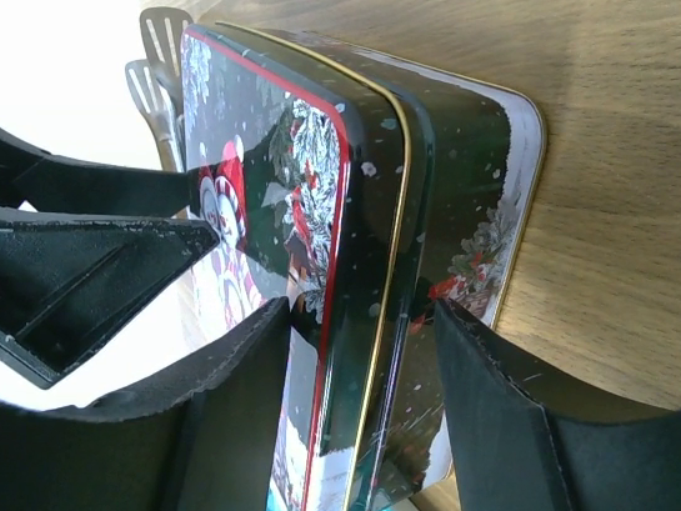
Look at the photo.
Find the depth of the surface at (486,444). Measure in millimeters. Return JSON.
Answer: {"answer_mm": 93}
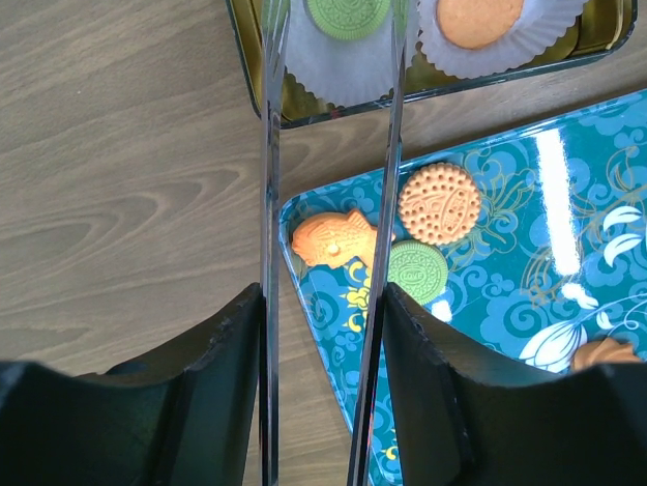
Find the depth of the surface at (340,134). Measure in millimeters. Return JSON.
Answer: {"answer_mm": 247}
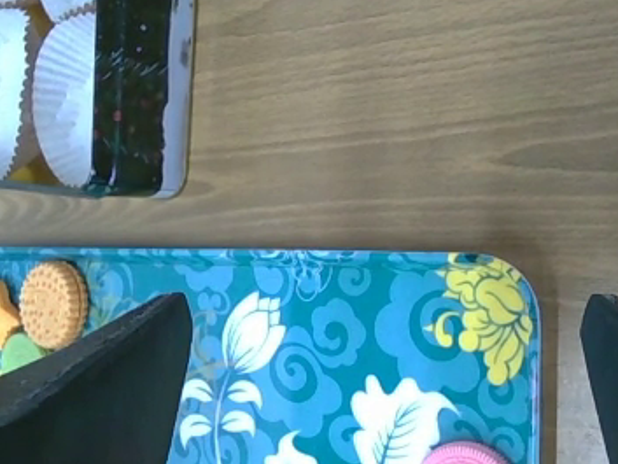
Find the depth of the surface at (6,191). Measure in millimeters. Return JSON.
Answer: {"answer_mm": 439}
